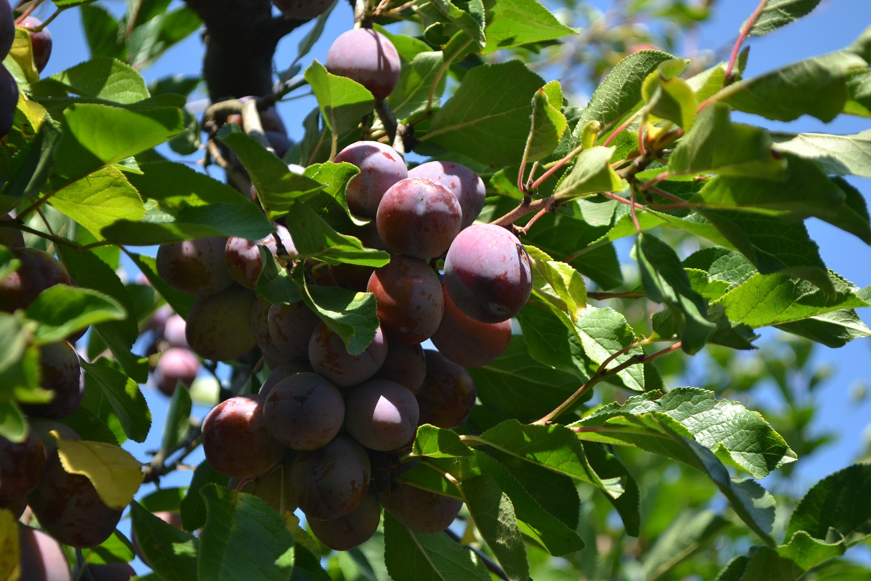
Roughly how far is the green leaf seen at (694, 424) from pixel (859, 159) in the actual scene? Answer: 10.7 centimetres or so.
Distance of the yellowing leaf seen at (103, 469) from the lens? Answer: Estimated at 35.2 centimetres.
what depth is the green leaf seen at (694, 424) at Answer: Depth: 39.4 centimetres.
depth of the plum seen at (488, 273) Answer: Roughly 36.7 centimetres.
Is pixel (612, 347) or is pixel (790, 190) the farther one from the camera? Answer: Probably pixel (612, 347).
